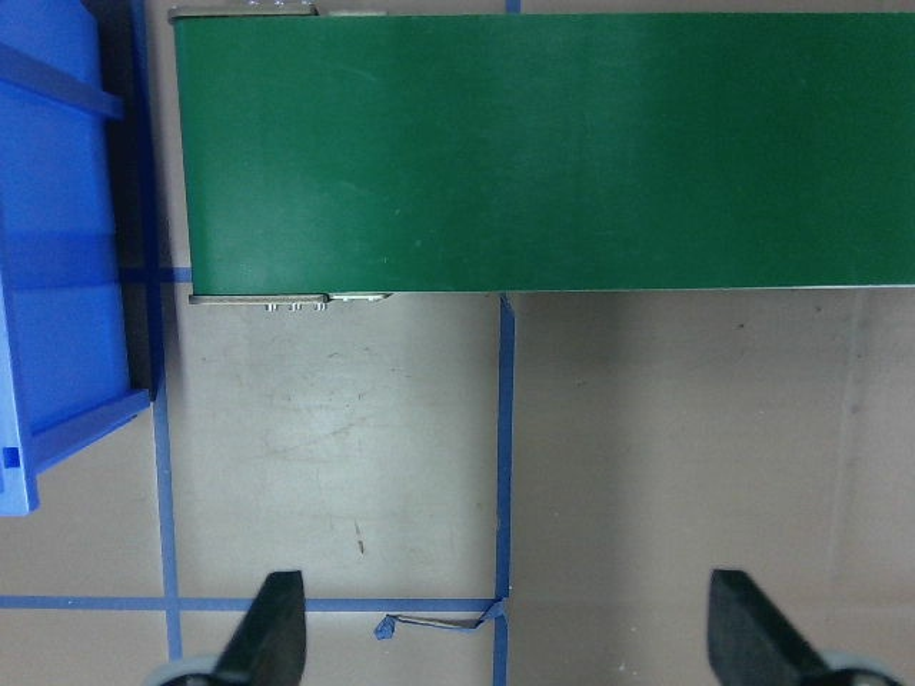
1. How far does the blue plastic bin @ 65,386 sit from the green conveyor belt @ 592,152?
12.8 inches
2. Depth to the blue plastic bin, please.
14.7 inches
